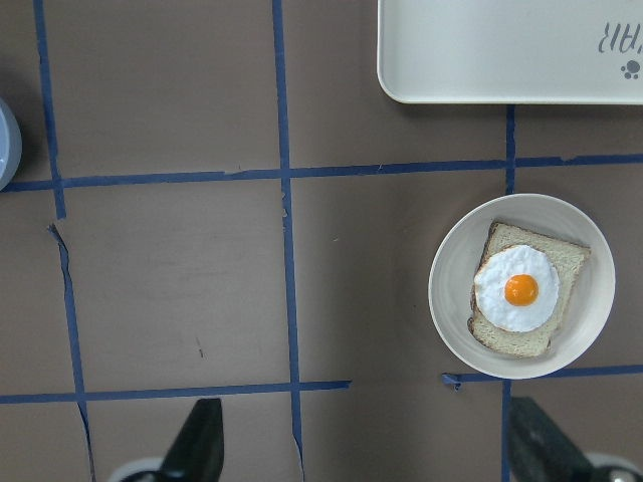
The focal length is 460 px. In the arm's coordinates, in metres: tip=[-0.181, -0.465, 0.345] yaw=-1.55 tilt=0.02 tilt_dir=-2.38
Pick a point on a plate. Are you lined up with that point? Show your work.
Plate: pixel (447, 292)
Going straight down, the gripper lands at: (330, 255)
Gap right in the image ~ 0.127 m
Gap up in the image ~ -0.042 m
Image right, in the arm's axes = (cos(yaw), sin(yaw)) = (cos(-1.55), sin(-1.55)) = (0.021, -1.000)
Image up, in the arm's axes = (-sin(yaw), cos(yaw)) = (1.000, 0.021)
Move = gap right * image right + gap up * image up = 0.127 * (0.021, -1.000) + (-0.042) * (1.000, 0.021) = (-0.039, -0.128) m
New position = tip + move = (-0.181, -0.465) + (-0.039, -0.128) = (-0.220, -0.593) m
Length of the move = sqrt((-0.039)**2 + (-0.128)**2) = 0.134 m
Lined up (within 0.02 m)? 0.134 >= 0.02, so no
